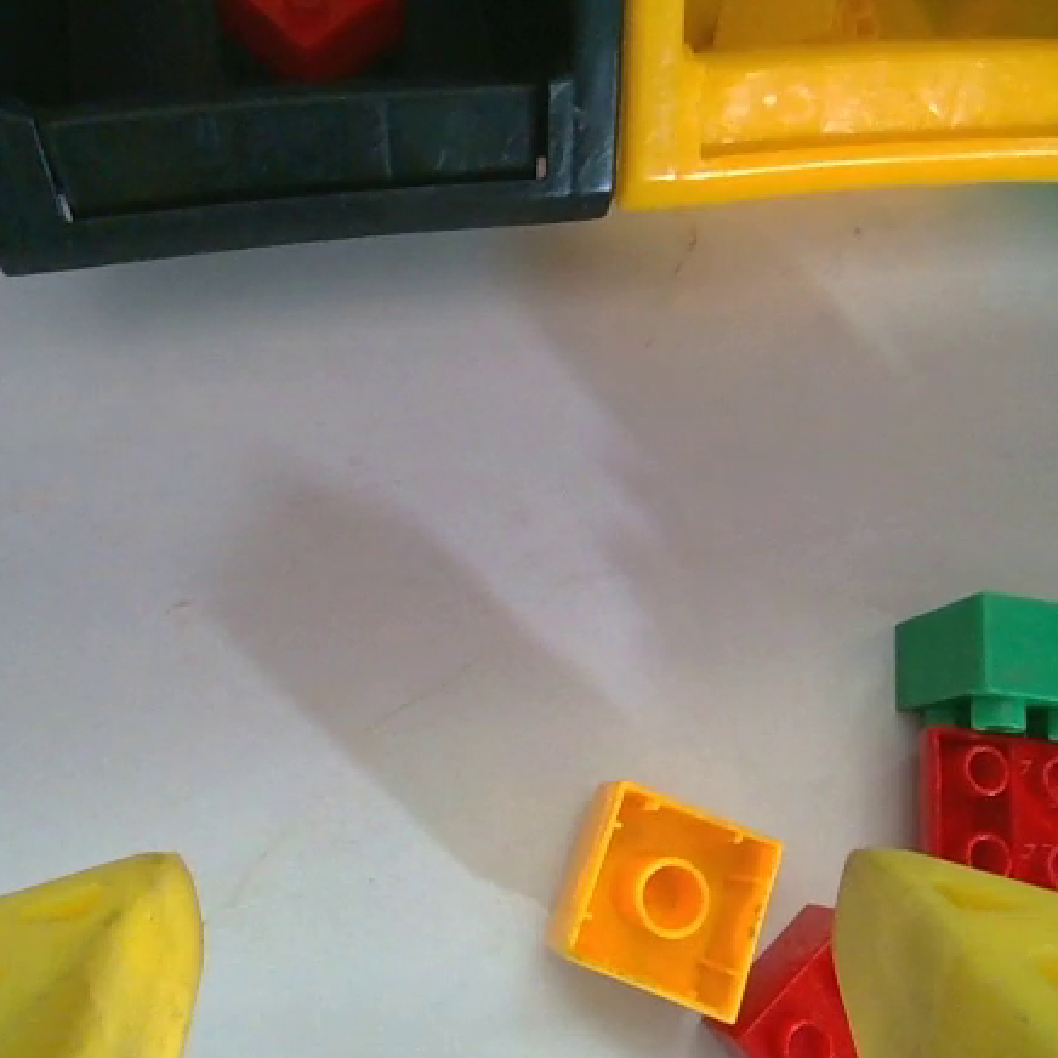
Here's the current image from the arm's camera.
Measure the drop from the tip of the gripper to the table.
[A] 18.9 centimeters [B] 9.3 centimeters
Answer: B
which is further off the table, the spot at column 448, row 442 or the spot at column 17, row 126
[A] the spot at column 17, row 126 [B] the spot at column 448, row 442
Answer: A
